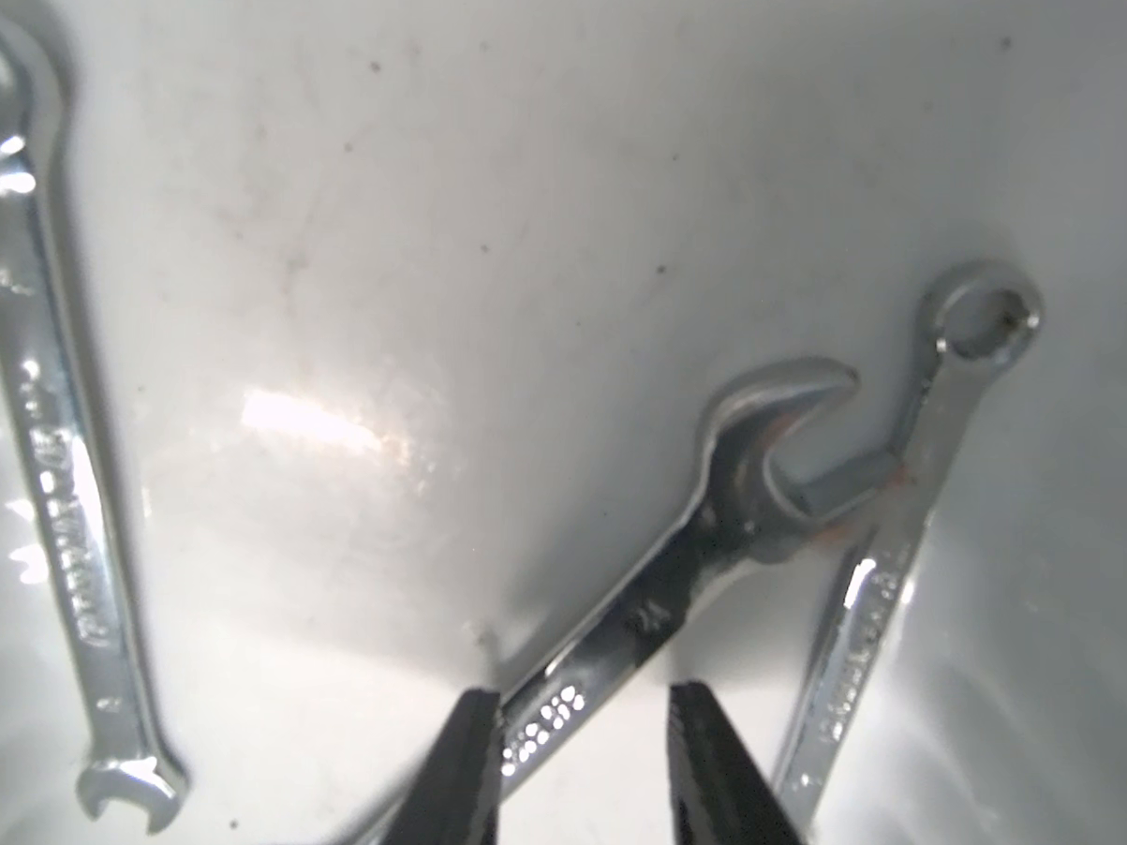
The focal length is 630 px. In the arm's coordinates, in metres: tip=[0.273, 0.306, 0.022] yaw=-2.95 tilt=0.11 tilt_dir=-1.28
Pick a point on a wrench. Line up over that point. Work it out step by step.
Wrench: pixel (654, 597)
Going straight down, the gripper lands at: (571, 678)
Offset right in the picture: about 0.013 m
Offset up in the picture: about 0.015 m
Picture right, in the arm's axes = (cos(yaw), sin(yaw)) = (cos(-2.95), sin(-2.95)) = (-0.982, -0.190)
Picture up, in the arm's axes = (-sin(yaw), cos(yaw)) = (0.190, -0.982)
Move = offset right * picture right + offset up * picture up = 0.013 * (-0.982, -0.190) + 0.015 * (0.190, -0.982) = (-0.010, -0.017) m
New position = tip + move = (0.273, 0.306) + (-0.010, -0.017) = (0.263, 0.289) m
Length of the move = sqrt((-0.010)^2 + (-0.017)^2) = 0.01972 m
Lined up already (within 0.02 m)? 0.01972 < 0.02, so yes
